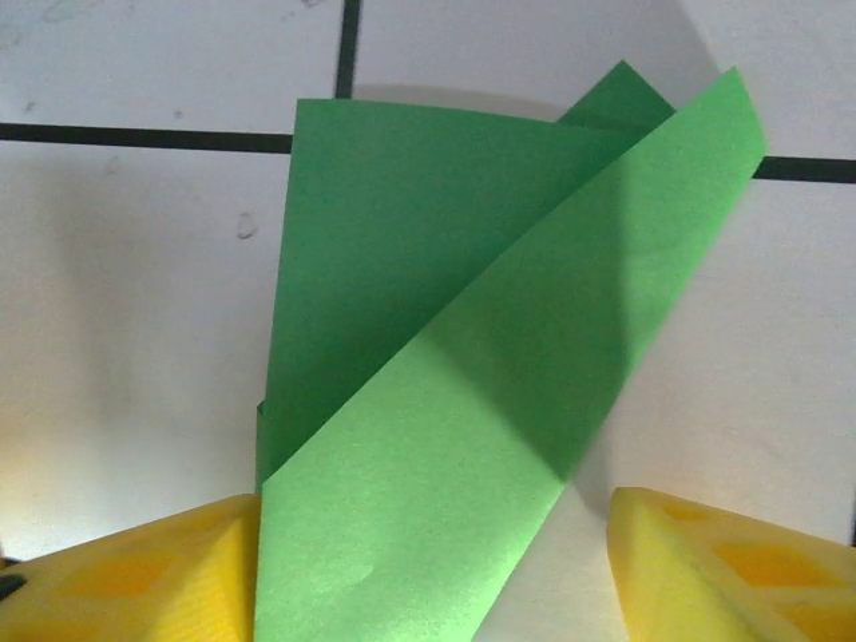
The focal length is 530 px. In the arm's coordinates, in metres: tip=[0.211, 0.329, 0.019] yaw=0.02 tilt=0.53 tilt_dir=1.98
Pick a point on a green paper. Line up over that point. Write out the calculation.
Green paper: pixel (399, 520)
Going straight down, the gripper lands at: (439, 521)
Error right in the image ≈ -0.004 m
Error up in the image ≈ 0.003 m
Image right, in the arm's axes = (cos(yaw), sin(yaw)) = (cos(0.02), sin(0.02)) = (1.000, 0.020)
Image up, in the arm's axes = (-sin(yaw), cos(yaw)) = (-0.020, 1.000)
Move = error right × image right + error up × image up = -0.004 × (1.000, 0.020) + 0.003 × (-0.020, 1.000) = (-0.004, 0.003) m
Target = tip + move = (0.211, 0.329) + (-0.004, 0.003) = (0.207, 0.332) m
Length of the move = √((-0.004)² + 0.003²) = 0.005 m
Lined up already (within 0.02 m)? 0.005 < 0.02, so yes
